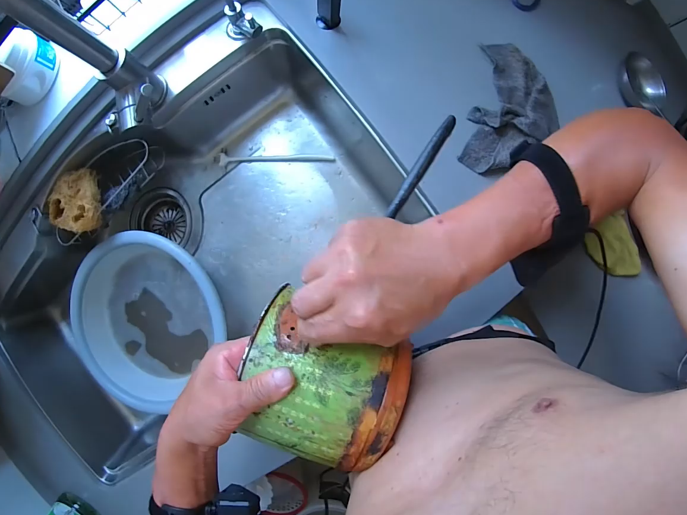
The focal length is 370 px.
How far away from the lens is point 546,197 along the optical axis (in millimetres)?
234

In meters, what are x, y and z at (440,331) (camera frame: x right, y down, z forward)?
(0.119, 0.092, 0.431)

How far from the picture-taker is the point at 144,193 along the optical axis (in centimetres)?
63.0

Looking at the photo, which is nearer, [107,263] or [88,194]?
[88,194]

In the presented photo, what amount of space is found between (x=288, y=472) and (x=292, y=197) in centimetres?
128.2

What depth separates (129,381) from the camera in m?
0.60

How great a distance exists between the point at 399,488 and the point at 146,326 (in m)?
0.58

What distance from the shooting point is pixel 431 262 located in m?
0.25

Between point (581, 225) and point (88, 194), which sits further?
point (88, 194)

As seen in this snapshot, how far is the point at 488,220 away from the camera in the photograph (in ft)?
0.81

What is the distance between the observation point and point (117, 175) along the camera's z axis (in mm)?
558

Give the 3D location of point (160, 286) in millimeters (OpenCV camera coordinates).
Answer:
(-343, 56, 623)

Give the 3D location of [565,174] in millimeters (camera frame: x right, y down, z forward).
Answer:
(163, -61, 228)

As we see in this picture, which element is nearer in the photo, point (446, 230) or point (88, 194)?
point (446, 230)

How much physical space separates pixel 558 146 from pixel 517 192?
52 millimetres

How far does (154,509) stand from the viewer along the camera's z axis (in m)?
0.24

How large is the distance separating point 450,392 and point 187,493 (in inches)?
9.85

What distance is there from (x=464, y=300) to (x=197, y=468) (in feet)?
1.17

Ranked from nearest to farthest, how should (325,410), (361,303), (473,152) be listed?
(361,303) → (325,410) → (473,152)

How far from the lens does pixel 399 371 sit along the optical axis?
298 millimetres

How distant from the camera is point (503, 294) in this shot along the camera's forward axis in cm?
45.0

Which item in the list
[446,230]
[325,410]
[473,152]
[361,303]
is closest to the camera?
[361,303]

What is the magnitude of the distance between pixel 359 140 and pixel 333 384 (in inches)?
18.08
